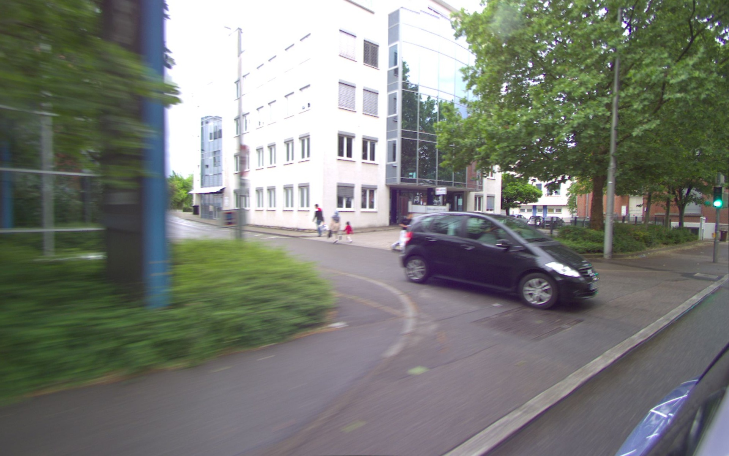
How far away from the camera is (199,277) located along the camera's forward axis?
16.6 feet

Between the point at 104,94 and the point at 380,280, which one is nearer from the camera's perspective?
the point at 104,94

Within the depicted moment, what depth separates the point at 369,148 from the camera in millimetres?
31850

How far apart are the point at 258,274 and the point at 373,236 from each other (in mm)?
16333

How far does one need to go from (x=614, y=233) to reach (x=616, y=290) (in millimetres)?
10758

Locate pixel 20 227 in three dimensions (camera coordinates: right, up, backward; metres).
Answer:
(-7.47, -0.08, -8.30)

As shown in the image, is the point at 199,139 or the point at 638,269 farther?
the point at 199,139

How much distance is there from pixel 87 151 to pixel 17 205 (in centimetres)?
420

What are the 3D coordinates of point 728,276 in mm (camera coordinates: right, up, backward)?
(10738, -1489, -10967)

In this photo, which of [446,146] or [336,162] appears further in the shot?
[336,162]

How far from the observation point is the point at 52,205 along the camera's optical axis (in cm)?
870

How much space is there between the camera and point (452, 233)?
25.2 ft

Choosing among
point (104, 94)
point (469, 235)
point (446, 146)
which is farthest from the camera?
point (446, 146)

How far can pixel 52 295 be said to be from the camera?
353 centimetres

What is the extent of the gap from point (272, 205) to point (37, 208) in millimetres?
20353

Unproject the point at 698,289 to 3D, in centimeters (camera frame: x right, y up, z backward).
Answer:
(794, -149, -883)

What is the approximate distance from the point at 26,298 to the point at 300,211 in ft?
74.7

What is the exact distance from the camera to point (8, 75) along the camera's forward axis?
2.81 meters

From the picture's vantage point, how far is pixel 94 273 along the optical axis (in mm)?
5545

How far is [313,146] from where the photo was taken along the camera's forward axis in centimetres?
2470

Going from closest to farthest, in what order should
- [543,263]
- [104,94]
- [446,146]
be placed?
[104,94] < [543,263] < [446,146]

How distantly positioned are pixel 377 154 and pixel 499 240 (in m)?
20.8

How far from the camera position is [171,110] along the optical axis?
3.94 metres
